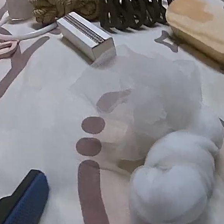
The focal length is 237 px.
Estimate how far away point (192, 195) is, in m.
0.073
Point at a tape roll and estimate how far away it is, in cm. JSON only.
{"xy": [19, 2], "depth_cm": 22.2}
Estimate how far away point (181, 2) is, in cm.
19.9
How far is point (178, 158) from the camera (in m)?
0.085
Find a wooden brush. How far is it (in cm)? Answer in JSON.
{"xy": [211, 34], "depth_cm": 17.7}
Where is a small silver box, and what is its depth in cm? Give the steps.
Location: (88, 36)
Edge pixels: (76, 48), (96, 26)
Apparent span = sqrt((96 - 76)^2 + (48 - 26)^2) = 30 px
Real span ≈ 2.4 cm
Depth = focal length * real span / apparent span = 237 * 2.4 / 30 = 19.0 cm
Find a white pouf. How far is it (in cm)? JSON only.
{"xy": [174, 190], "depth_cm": 7.2}
